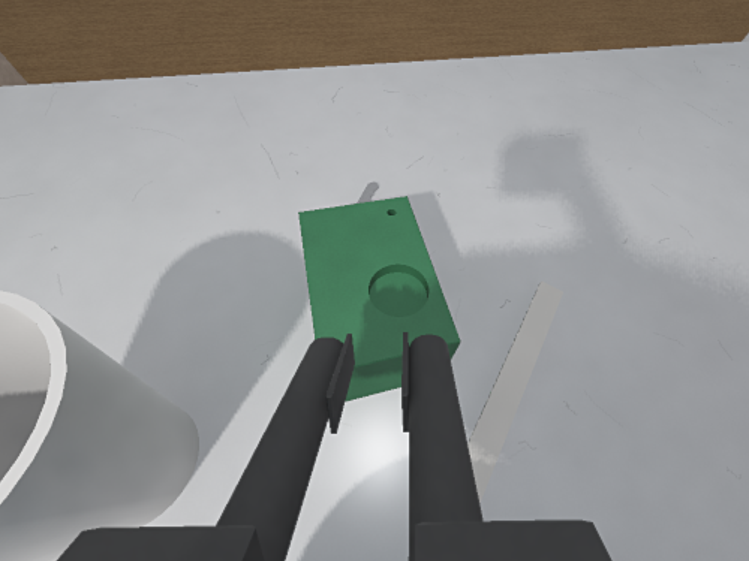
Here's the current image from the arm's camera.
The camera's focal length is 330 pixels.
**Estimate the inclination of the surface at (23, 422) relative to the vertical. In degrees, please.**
7 deg

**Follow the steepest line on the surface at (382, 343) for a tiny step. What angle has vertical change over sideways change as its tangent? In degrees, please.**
0 deg

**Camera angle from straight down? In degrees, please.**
31 deg

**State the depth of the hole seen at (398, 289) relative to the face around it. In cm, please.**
0.7 centimetres

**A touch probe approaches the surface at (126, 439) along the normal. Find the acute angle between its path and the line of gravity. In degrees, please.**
83 deg

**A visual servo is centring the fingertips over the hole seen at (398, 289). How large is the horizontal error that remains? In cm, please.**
3.6 centimetres

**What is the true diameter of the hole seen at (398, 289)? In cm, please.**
2.5 centimetres

